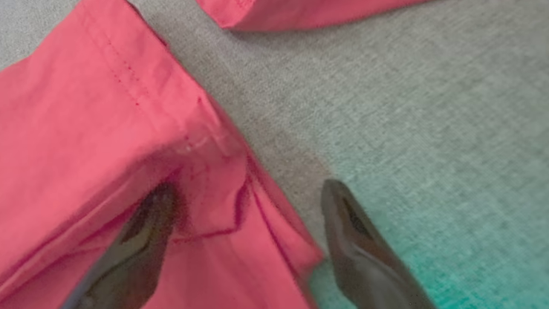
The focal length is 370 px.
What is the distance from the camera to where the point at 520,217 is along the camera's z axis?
88mm

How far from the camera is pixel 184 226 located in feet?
0.329

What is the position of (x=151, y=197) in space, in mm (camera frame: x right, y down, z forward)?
(-33, 12, 96)

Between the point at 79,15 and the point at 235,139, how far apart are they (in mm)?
87

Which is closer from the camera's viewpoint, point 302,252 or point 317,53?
point 302,252

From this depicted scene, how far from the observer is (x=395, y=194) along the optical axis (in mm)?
96

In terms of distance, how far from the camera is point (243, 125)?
0.116 meters

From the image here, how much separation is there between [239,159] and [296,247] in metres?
0.028

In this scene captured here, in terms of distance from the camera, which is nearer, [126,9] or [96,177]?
[96,177]

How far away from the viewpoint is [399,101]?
10.6cm

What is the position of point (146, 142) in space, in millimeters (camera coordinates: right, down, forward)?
(-33, -3, 93)

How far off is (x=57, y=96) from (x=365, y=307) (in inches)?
4.42

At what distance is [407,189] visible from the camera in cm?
9.6

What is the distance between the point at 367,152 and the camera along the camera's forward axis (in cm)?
10.2

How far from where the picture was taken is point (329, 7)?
0.385 ft

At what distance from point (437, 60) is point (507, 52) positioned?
0.058 ft

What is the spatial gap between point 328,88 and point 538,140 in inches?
2.15

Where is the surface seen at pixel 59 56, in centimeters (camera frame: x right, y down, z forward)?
(-7.8, -3.6, 12.7)

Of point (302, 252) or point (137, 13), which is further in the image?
point (137, 13)

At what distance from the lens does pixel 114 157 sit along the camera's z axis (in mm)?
94

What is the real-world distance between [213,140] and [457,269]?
0.066m
